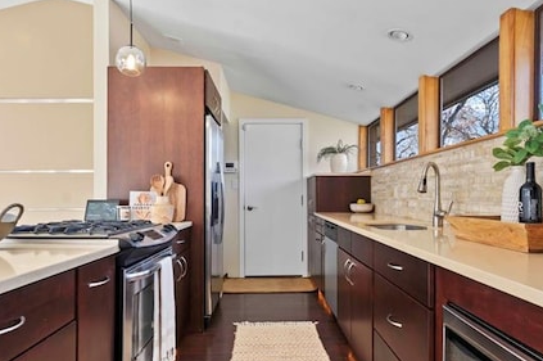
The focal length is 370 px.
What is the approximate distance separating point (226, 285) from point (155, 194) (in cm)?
210

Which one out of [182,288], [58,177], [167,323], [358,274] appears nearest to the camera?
[167,323]

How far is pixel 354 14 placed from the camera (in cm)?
245

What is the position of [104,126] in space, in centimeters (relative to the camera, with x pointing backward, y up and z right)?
(-319, 45, -142)

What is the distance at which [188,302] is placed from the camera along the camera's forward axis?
9.47ft

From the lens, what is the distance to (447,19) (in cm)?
216

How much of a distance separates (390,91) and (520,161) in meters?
2.20

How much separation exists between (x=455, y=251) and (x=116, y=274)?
1288mm

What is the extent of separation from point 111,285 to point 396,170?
115 inches

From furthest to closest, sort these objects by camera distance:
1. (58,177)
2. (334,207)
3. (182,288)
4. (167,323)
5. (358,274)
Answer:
(334,207) → (58,177) → (182,288) → (358,274) → (167,323)

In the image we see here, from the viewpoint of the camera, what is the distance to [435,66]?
2.72m

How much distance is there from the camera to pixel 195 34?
369cm

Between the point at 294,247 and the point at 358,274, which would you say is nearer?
the point at 358,274

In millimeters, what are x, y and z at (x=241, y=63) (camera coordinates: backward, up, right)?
(-4087, 1244, -315)

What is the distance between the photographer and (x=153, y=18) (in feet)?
11.8

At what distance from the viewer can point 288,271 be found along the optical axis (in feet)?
16.7

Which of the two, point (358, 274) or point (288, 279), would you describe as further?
point (288, 279)

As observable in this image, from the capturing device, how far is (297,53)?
3.38 metres

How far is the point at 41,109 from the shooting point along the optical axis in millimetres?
3521

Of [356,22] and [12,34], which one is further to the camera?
[12,34]

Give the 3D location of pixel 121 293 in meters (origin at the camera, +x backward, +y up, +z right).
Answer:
(-1.46, -0.46, -0.61)

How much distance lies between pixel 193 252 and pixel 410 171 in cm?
201

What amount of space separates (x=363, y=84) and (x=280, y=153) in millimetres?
1871
